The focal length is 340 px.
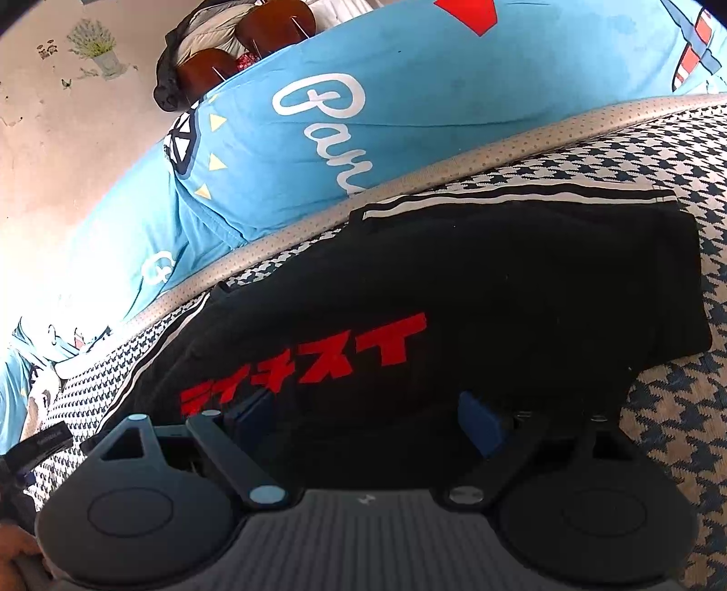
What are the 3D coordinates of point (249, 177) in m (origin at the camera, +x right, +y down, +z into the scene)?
(-0.120, -0.142, 0.310)

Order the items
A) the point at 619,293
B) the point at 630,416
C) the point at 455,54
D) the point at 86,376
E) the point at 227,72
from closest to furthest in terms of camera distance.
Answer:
the point at 630,416 → the point at 619,293 → the point at 455,54 → the point at 86,376 → the point at 227,72

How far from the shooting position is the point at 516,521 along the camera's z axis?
1.84 inches

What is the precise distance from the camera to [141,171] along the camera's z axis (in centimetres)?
31.0

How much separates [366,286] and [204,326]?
0.559 ft

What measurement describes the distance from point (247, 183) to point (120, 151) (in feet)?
4.33

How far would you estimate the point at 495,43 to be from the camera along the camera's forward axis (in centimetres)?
21.7

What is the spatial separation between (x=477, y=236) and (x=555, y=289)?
6.7cm

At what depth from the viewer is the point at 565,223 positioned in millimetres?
185

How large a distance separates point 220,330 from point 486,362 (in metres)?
0.22

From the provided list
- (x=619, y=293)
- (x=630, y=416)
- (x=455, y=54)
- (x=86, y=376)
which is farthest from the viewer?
(x=86, y=376)

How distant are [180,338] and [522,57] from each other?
0.44 m

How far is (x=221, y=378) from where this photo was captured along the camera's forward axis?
9.85 inches

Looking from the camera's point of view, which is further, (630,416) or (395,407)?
(395,407)

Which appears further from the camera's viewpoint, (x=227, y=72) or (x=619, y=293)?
(x=227, y=72)

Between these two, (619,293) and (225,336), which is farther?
(225,336)

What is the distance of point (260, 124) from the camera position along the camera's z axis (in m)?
0.28

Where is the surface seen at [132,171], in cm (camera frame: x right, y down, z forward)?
(-28.9, -17.9, 31.5)

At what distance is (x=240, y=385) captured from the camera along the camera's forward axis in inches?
9.31

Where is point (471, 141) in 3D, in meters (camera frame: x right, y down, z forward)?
(0.098, -0.162, 0.274)

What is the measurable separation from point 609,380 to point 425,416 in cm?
9.3

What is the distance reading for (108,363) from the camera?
1.356 ft

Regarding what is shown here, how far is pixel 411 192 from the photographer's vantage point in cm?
28.3
